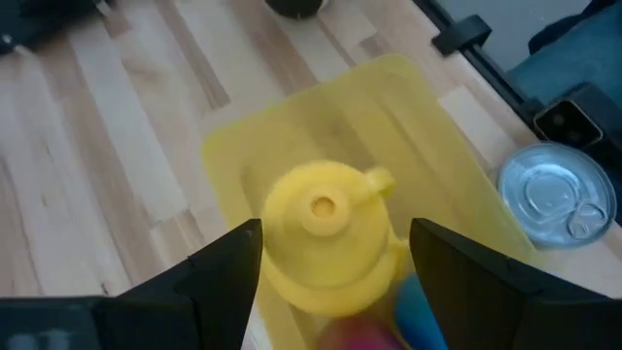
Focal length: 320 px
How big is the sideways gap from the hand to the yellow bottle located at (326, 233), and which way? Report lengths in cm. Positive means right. -0.6
